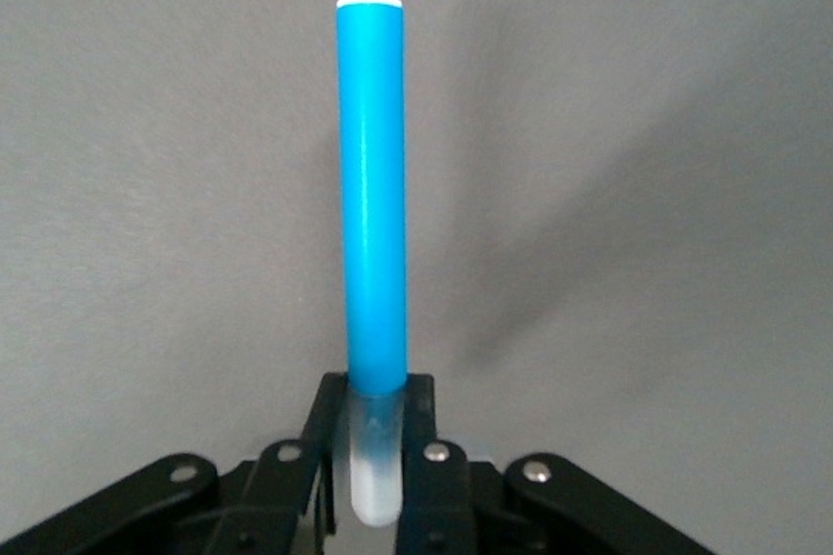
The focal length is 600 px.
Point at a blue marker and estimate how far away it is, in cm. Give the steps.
Position in the image: (371, 9)
Edges: (341, 187), (403, 186)
Span in pixels = sqrt((403 - 341)^2 + (187 - 186)^2) = 62 px
Actual span: about 1.4 cm
Distance from the camera = focal length * actual span / span in pixels = 600 * 1.4 / 62 = 13.5 cm
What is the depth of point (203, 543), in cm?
10.6
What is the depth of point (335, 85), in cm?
20.6
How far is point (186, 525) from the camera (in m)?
0.105
